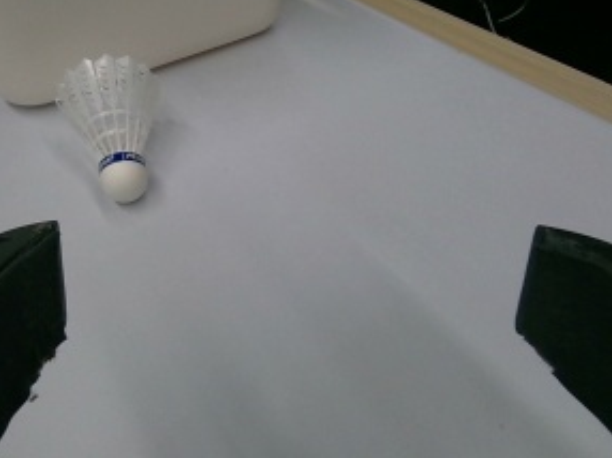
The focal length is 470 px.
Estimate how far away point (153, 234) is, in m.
0.26
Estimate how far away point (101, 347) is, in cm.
21.2
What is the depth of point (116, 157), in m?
0.26
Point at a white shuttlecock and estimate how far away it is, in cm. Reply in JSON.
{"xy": [105, 90], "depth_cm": 26.9}
